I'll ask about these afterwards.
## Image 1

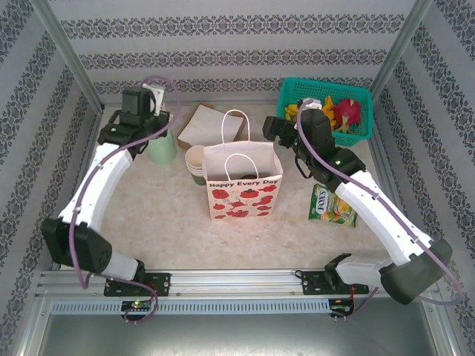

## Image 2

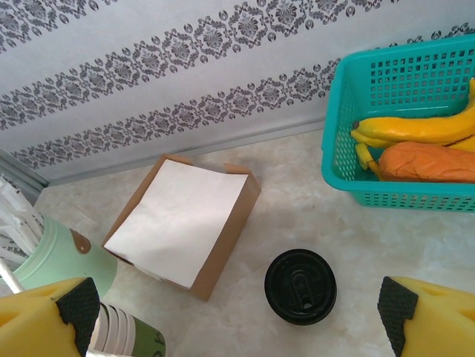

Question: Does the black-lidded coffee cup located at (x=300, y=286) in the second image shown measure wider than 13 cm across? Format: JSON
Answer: {"estimate": false}

